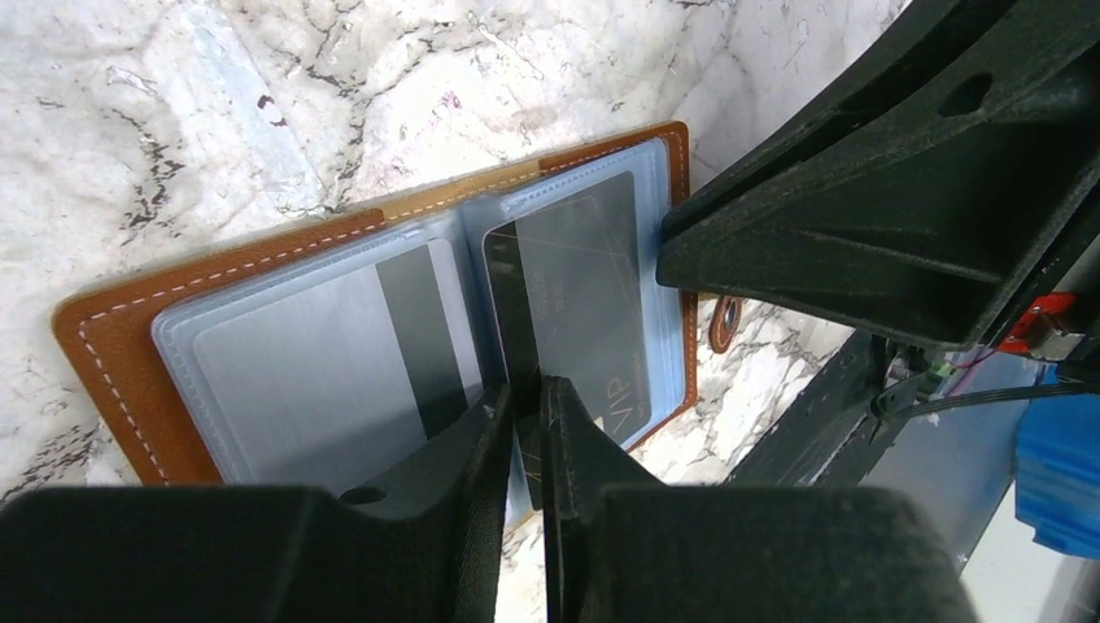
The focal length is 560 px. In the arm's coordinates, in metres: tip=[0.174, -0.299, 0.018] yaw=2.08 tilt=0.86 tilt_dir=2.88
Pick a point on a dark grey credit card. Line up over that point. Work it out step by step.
Dark grey credit card: at (585, 300)
Spot straight below the gripper: (507, 377)
Offset right in the picture ≈ 0.020 m
Offset up in the picture ≈ 0.021 m
Picture right, in the arm's axes = (cos(yaw), sin(yaw)) = (cos(2.08), sin(2.08)) = (-0.487, 0.873)
Picture up, in the arm's axes = (-sin(yaw), cos(yaw)) = (-0.873, -0.487)
Move = offset right × picture right + offset up × picture up = 0.020 × (-0.487, 0.873) + 0.021 × (-0.873, -0.487) = (-0.028, 0.007) m
Goal = tip + move = (0.174, -0.299) + (-0.028, 0.007) = (0.146, -0.292) m
Distance to move = √((-0.028)² + 0.007²) = 0.029 m
Lined up before the move (within 0.02 m)? 0.029 ≥ 0.02, so no
